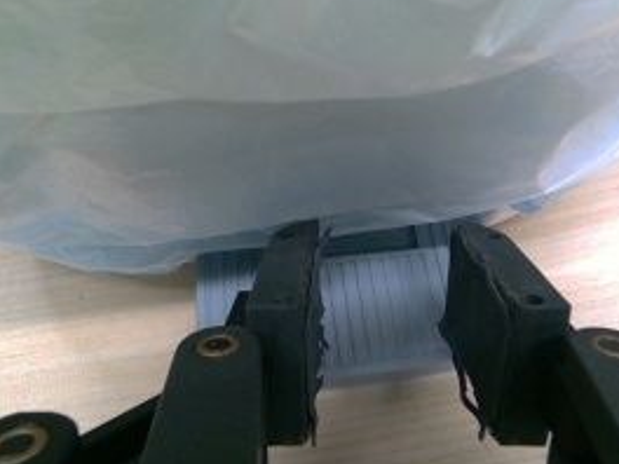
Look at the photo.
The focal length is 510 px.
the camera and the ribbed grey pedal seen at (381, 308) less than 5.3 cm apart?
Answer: No
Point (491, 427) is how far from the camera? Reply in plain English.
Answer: That's 7.6 cm.
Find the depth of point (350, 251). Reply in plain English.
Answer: The camera is 11.2 cm from point (350, 251).
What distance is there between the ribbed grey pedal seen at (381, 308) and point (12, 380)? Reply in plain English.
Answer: Best guess: 8.9 cm.
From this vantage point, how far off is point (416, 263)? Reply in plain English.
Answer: Somewhere near 10.5 cm.
